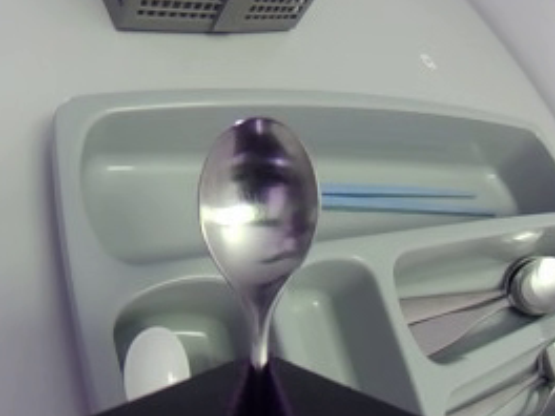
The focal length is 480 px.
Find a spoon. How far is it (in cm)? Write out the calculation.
Position in the image: (257, 175)
Endpoints: (207, 243), (310, 243)
Size in the image = 310 - 207 = 103 px
Real size ≈ 2.3 cm
Depth = focal length × real size / size in the image = 480 × 2.3 / 103 = 10.7 cm
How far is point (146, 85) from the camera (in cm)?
25.2
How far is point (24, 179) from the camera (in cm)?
19.5
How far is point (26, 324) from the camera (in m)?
0.17
